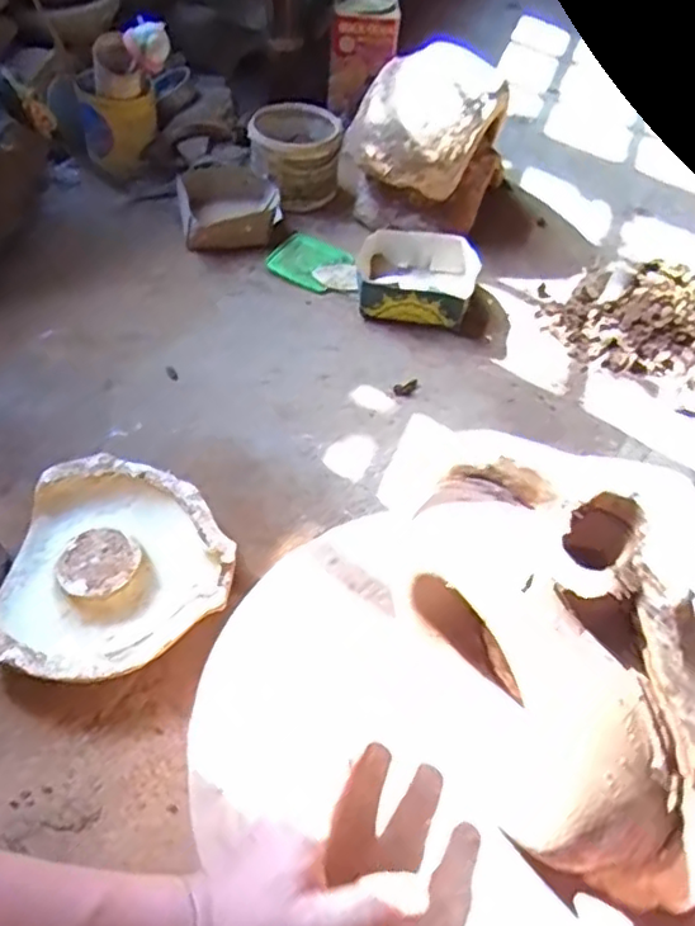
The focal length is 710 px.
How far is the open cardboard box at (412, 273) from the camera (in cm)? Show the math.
Edge pixels: (356, 264), (482, 265)
Real size ≈ 23.2 cm
Size in pixels = √((482 − 356)² + (265 − 264)²) = 126 px
Depth = focal length × real size ÷ size in pixels = 710 × 23.2 ÷ 126 = 130.7 cm
